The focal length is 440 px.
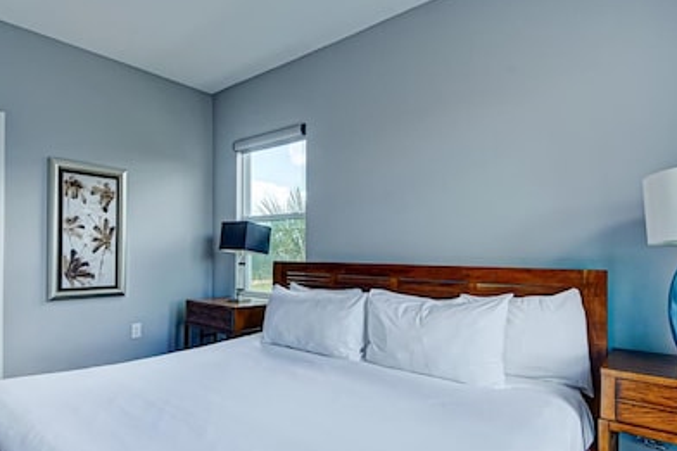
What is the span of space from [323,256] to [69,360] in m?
2.18

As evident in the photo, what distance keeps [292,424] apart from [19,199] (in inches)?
114

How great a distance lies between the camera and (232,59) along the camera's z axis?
372 centimetres

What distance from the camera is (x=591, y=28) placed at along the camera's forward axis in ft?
8.03

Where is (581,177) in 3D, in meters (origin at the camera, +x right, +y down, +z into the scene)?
(1.24, -0.24, 2.41)

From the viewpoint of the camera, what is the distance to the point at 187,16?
120 inches

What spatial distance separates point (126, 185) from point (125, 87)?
86 cm

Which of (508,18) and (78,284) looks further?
(78,284)

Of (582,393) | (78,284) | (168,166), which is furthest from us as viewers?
(168,166)

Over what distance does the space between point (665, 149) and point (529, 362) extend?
1183 mm

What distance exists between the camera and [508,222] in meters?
2.61

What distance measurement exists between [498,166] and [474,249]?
19.7 inches

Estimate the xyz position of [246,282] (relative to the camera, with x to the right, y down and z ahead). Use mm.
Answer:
(-911, 559, 4138)

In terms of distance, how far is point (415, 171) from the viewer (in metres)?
2.98

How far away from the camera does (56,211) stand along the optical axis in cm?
325

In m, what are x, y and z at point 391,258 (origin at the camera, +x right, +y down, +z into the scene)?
(0.34, 0.24, 3.06)

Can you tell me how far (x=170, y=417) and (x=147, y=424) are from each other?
80 mm

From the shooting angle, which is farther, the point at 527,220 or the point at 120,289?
the point at 120,289

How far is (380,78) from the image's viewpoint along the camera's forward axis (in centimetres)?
320

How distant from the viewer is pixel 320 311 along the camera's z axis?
2.49 meters

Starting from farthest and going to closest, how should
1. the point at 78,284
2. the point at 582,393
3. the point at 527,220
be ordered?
the point at 78,284, the point at 527,220, the point at 582,393

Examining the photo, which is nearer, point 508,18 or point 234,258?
point 508,18

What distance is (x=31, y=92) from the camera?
10.5 ft
